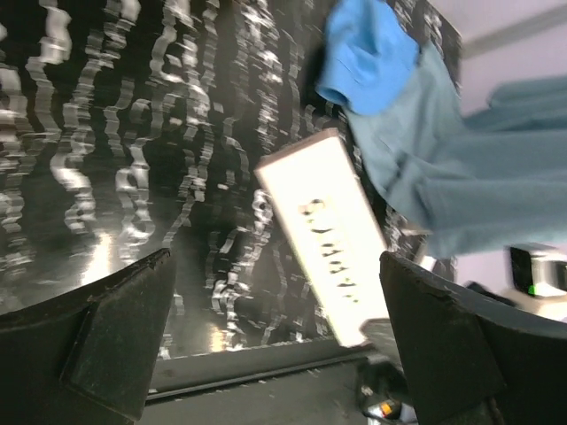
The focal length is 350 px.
**Question:** am i right that the spot at [243, 211] is further from camera than the spot at [460, 171]
**Answer:** No

**Question:** distance the spot at [226, 351] and the spot at [243, 211]
Report lengths in cm.
**Answer:** 17.2 cm

**Question:** Depth of the spot at [0, 144] from the viewer? Report lengths in cm.
**Answer:** 28.4 cm

**Question:** Could you estimate how far the spot at [226, 260] is from the camera? Report lengths in cm.
**Answer:** 41.6 cm

**Question:** In this picture, how far from the camera is the spot at [224, 69]? Report lengths in cm.
**Answer:** 42.4 cm

**Question:** Range to the spot at [474, 214]? Report lengths in cm.
**Answer:** 50.1 cm

**Question:** Quick one: depth of the spot at [226, 351]? Report lengths in cm.
**Answer:** 41.5 cm

